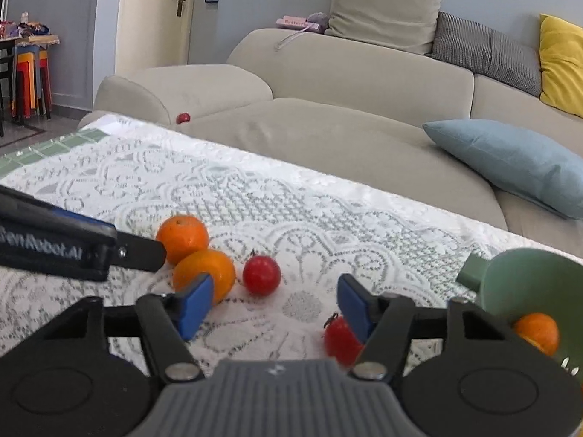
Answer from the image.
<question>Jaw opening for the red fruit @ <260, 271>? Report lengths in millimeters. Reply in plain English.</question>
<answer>From the image, the width of the red fruit @ <260, 271> is estimated at 29 mm.</answer>
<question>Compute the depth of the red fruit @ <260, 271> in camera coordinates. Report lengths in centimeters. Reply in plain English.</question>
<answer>From where the picture was taken, the red fruit @ <260, 271> is about 23.4 cm away.</answer>
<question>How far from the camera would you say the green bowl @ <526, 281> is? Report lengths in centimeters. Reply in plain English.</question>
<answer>The green bowl @ <526, 281> sits 18.7 cm from the camera.</answer>
